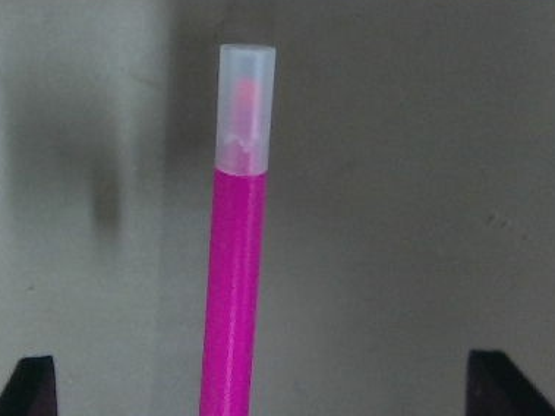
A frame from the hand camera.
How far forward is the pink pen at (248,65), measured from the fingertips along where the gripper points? 3.9 cm.
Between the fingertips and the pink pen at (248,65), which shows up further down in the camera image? The fingertips.
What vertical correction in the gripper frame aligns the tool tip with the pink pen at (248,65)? 7.1 cm up.
